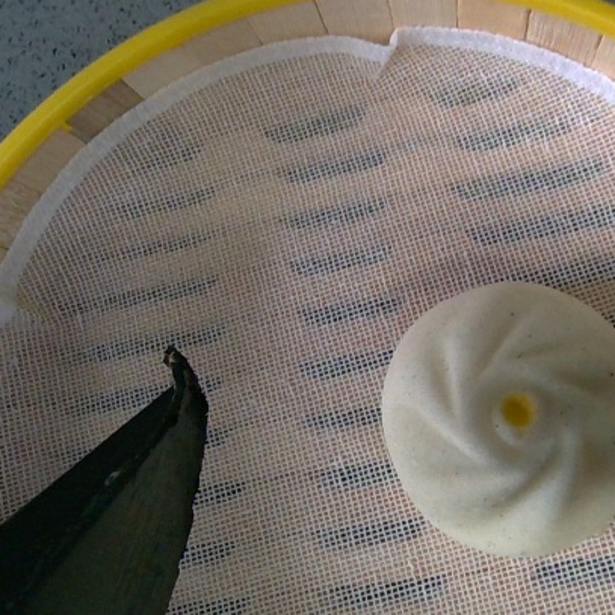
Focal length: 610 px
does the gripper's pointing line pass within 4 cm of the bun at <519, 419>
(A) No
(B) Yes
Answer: (B) Yes
